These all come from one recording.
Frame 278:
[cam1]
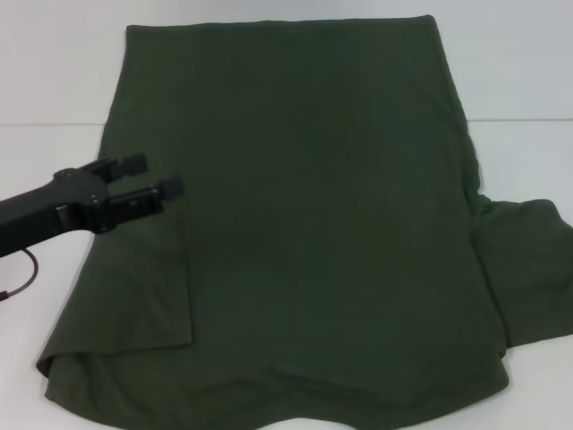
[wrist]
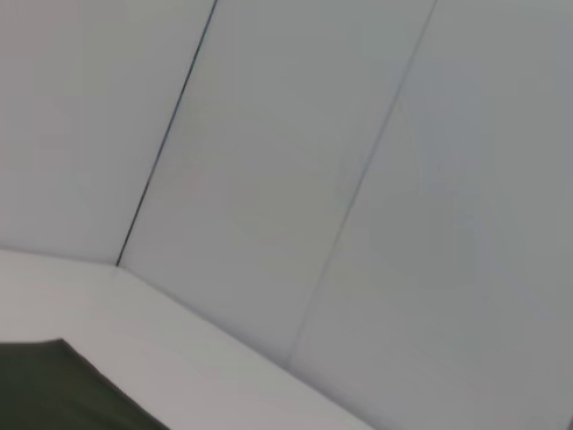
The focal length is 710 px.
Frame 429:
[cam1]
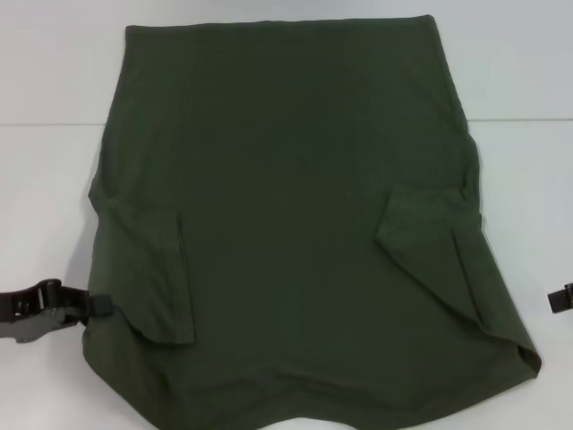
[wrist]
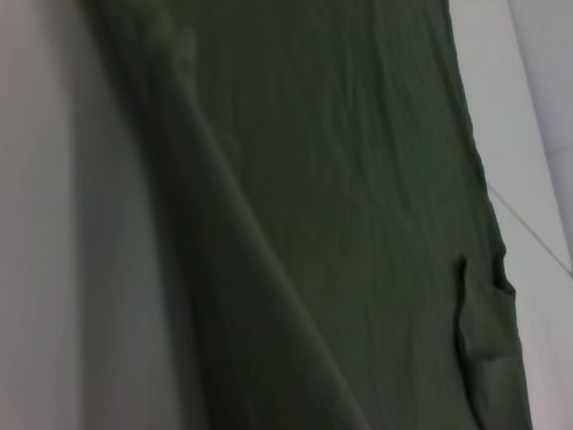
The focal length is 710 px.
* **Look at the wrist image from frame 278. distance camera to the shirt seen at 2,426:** 55.9 centimetres
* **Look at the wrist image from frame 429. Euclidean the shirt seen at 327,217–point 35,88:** 18.9 centimetres
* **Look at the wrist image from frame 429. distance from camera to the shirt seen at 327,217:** 38.5 centimetres
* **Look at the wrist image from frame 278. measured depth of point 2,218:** 102.5 centimetres
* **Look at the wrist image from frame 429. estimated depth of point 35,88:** 23.5 centimetres
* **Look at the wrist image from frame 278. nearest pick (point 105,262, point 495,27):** Point 495,27
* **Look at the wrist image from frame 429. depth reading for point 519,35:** 111.7 centimetres
